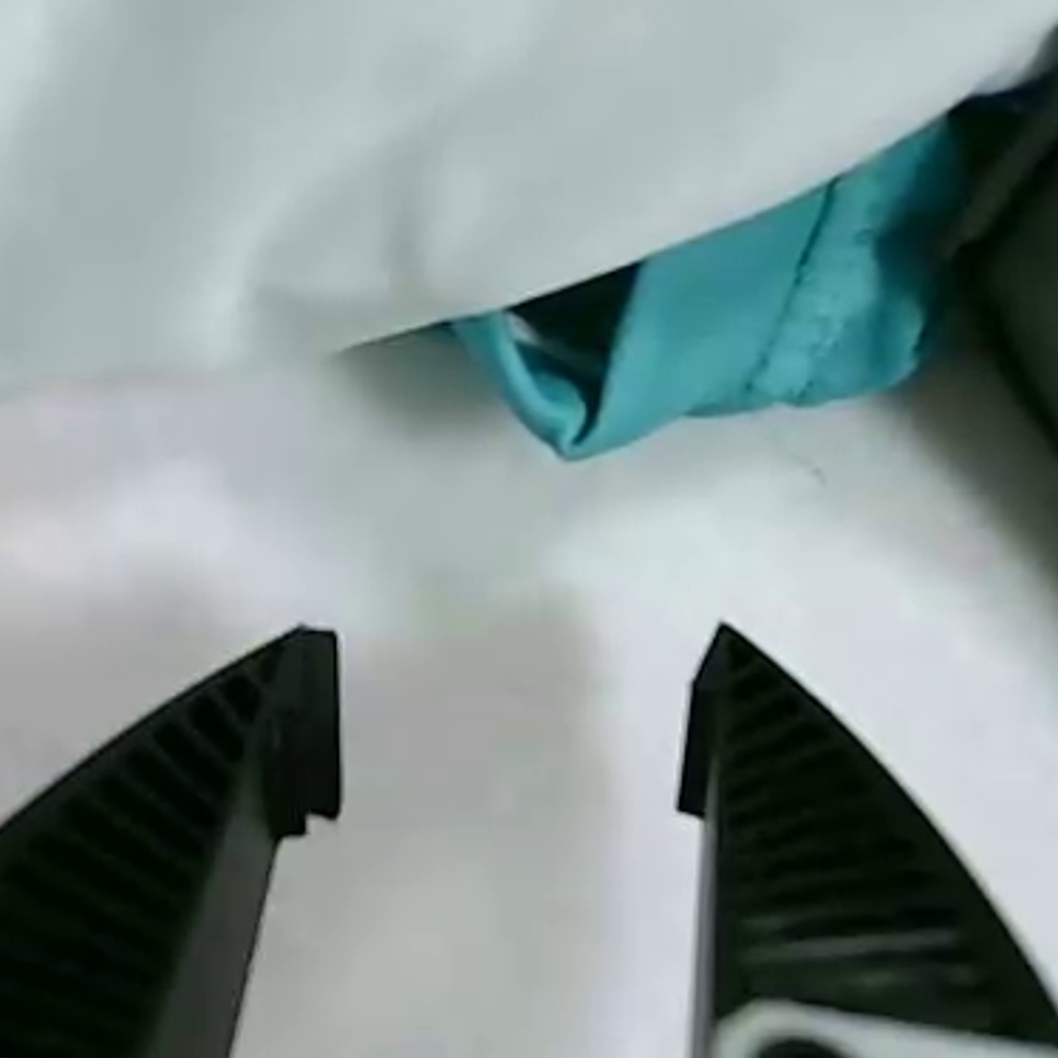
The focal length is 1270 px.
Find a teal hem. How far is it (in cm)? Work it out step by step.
Pixel: (714, 323)
Edge pixels: (741, 220), (819, 402)
Span in pixels = sqrt((819 - 741)^2 + (402 - 220)^2) = 198 px
Physical span ≈ 2.3 cm
Depth = focal length * physical span / span in pixels = 1270 * 2.3 / 198 = 14.8 cm
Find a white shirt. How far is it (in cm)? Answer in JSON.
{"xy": [349, 69], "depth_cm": 13.7}
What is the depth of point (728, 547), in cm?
14.4
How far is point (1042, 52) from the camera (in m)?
0.145
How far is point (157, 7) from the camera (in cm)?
14.2
